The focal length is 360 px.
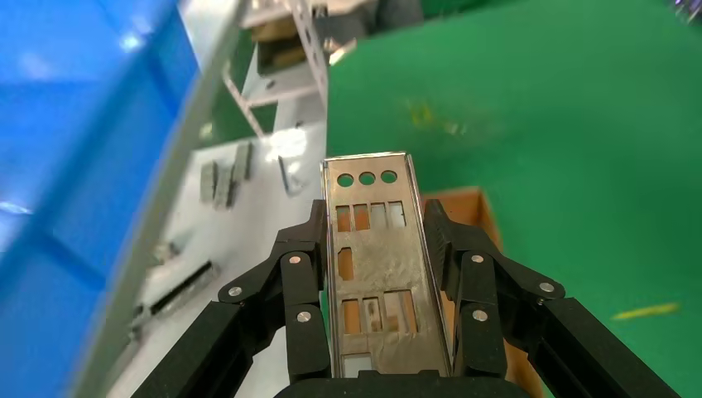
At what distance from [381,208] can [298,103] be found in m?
1.797

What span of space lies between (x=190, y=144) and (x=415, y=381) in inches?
7.37

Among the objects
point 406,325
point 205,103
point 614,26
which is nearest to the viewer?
point 406,325

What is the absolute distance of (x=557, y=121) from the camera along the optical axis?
51.5 cm

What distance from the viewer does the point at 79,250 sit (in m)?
0.132

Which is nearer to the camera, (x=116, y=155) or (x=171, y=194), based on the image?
(x=116, y=155)

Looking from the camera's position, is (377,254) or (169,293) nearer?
(377,254)

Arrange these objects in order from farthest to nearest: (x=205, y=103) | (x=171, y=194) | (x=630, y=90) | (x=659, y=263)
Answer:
(x=630, y=90)
(x=659, y=263)
(x=205, y=103)
(x=171, y=194)

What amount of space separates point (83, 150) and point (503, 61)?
2.115ft

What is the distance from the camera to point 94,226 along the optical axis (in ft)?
0.459

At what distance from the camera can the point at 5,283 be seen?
104mm

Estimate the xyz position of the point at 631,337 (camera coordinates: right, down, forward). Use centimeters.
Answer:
(27.1, 12.9, 34.6)

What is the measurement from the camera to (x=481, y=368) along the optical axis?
0.261 feet

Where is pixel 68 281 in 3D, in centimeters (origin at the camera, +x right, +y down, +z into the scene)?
(-10.1, 2.8, 12.7)

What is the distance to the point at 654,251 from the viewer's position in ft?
1.262

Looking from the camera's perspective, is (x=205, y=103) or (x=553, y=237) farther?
(x=553, y=237)

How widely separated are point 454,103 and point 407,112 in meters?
0.077

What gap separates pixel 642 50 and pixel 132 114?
71.0cm

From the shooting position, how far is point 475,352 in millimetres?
84

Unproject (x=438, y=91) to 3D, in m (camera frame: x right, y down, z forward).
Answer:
(0.146, -0.189, 0.608)

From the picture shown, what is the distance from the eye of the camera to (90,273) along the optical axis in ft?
0.454

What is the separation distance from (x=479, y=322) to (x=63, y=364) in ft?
0.461

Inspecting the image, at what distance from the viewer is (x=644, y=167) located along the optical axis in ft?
1.457
